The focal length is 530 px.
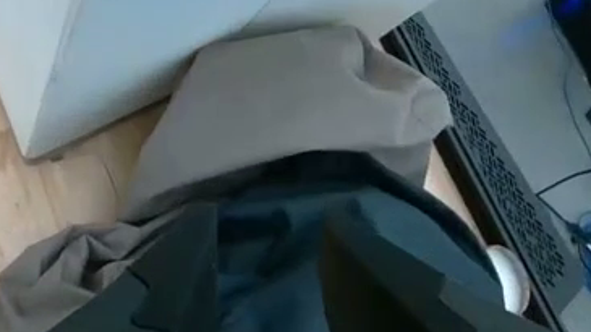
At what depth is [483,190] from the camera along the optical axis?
540 millimetres

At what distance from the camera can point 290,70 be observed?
307 mm

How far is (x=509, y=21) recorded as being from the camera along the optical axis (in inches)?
87.08

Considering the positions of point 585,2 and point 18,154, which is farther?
point 585,2

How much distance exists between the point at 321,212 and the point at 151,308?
0.221 metres

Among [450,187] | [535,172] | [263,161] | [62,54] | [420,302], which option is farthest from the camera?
[535,172]

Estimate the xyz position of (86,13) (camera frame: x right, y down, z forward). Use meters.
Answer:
(-0.079, -0.057, 0.185)

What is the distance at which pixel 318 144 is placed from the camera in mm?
292

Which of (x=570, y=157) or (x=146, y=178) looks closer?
(x=146, y=178)

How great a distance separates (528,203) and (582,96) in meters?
1.749

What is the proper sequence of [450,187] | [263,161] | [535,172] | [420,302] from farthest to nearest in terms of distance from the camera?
[535,172] > [450,187] > [263,161] > [420,302]

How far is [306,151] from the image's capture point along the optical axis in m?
0.322

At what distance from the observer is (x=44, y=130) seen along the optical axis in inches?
11.29

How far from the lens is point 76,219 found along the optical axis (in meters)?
0.329

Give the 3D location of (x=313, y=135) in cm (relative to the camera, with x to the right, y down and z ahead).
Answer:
(0.8, -1.7, 29.2)

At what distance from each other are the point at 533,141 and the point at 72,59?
79.68 inches

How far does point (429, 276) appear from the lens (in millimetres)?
79

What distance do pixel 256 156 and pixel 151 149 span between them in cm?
6.2

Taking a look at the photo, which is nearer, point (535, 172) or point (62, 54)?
point (62, 54)

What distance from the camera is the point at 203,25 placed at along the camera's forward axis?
0.901ft

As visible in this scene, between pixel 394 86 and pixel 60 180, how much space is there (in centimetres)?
22.1

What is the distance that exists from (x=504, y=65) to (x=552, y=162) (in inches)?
15.52

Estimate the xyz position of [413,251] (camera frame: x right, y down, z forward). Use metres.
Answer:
(0.058, 0.043, 0.281)
